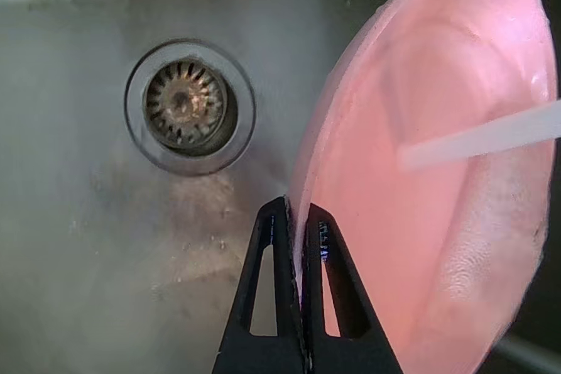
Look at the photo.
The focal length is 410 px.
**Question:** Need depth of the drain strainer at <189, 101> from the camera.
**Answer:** 37.9cm

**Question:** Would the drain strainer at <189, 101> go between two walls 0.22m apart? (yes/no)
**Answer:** yes

